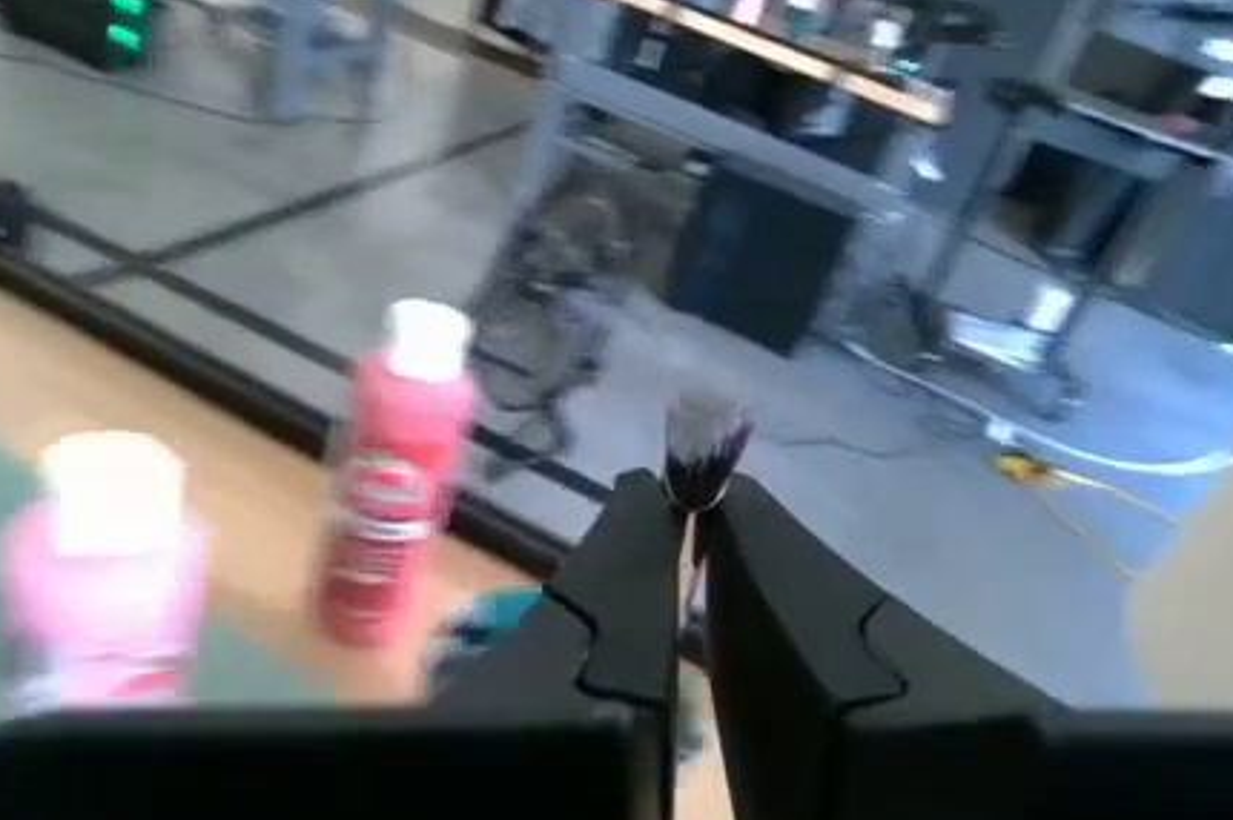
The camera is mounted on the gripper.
The true width of the tall pink bottle at (417, 391) is 4.8 centimeters.
